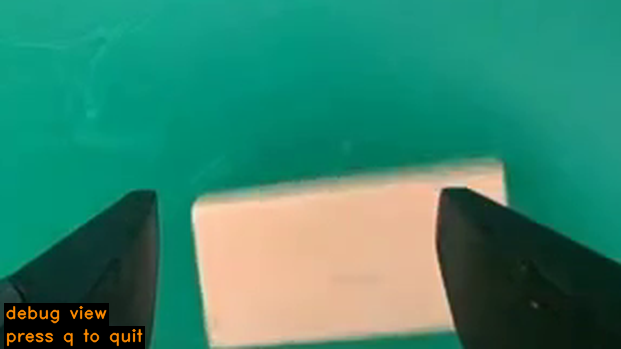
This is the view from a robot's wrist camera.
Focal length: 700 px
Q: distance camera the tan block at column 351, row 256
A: around 13.8 cm
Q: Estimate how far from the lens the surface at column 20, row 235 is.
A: around 15.6 cm
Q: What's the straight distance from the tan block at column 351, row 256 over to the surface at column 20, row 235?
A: around 7.6 cm
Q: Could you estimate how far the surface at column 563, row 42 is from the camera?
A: around 14.6 cm
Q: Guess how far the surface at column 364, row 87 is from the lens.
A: around 14.8 cm
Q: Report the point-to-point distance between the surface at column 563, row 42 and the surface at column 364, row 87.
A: around 4.1 cm
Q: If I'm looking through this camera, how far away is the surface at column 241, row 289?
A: around 13.9 cm
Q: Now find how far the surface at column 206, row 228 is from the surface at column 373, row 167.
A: around 3.8 cm
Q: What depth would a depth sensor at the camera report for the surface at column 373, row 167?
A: around 15.1 cm
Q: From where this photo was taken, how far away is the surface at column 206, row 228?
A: around 13.7 cm
